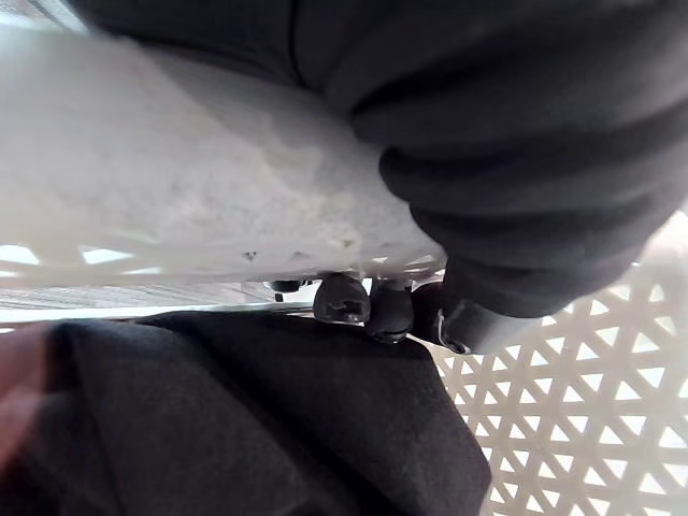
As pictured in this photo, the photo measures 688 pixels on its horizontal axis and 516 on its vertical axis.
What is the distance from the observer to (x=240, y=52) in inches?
2.03

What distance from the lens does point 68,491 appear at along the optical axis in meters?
0.06

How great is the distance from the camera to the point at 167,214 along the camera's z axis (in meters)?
0.06

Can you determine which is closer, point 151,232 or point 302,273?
point 151,232

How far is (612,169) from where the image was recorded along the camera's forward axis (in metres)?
0.05

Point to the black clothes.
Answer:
[247,419]

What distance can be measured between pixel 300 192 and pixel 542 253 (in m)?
0.05

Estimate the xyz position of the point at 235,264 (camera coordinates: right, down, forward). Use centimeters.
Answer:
(-3.1, -0.1, 8.6)

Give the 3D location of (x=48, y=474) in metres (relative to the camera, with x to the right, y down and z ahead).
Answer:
(-0.057, 0.039, 0.060)

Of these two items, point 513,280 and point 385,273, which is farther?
point 385,273

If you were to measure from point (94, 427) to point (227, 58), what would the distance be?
77 mm

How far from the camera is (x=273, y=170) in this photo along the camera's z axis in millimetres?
65

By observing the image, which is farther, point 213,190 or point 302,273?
point 302,273

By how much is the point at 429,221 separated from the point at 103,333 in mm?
84

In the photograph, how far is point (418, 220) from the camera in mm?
75

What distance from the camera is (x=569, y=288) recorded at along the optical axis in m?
0.07

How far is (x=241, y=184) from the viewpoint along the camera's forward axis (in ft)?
0.21

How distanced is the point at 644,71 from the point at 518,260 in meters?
0.03
